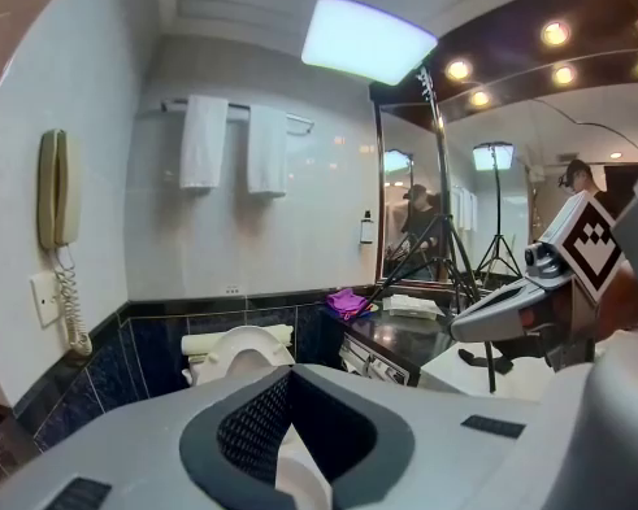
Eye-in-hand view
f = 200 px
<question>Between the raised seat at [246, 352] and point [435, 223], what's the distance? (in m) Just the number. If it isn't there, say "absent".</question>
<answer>0.750</answer>
